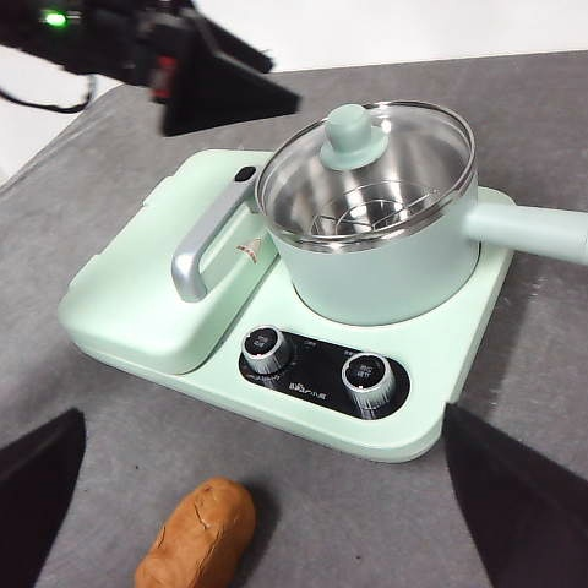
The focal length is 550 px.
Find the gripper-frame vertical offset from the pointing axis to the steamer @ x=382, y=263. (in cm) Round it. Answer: Down by 4 cm
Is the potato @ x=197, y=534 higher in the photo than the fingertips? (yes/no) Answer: No
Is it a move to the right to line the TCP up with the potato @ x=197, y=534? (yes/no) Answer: No
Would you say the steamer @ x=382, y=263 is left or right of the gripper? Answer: Right
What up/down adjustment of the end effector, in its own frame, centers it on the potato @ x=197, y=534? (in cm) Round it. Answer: Down by 20 cm
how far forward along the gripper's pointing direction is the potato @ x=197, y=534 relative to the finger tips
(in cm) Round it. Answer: 17 cm
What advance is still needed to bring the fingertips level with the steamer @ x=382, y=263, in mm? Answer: 242 mm
